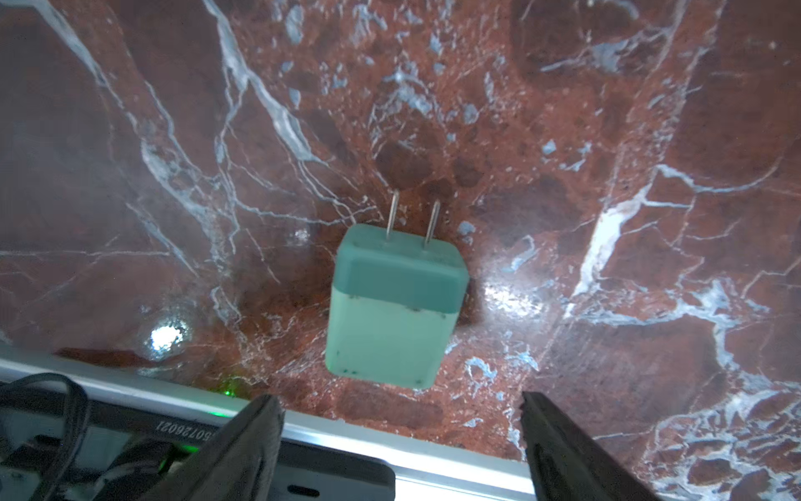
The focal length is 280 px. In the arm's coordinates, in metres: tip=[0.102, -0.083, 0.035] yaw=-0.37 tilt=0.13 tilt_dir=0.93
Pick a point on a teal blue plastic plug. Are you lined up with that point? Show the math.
Teal blue plastic plug: pixel (401, 277)
Spot straight below the gripper: (399, 395)
Offset right in the picture ~ 0.001 m
Offset up in the picture ~ 0.044 m
Picture right, in the arm's axes = (cos(yaw), sin(yaw)) = (cos(-0.37), sin(-0.37)) = (0.932, -0.362)
Picture up, in the arm's axes = (-sin(yaw), cos(yaw)) = (0.362, 0.932)
Move = offset right * picture right + offset up * picture up = 0.001 * (0.932, -0.362) + 0.044 * (0.362, 0.932) = (0.017, 0.041) m
Goal = tip + move = (0.102, -0.083) + (0.017, 0.041) = (0.119, -0.042) m
Distance to move = sqrt(0.017**2 + 0.041**2) = 0.044 m
Lined up (within 0.02 m)? 0.044 >= 0.02, so no
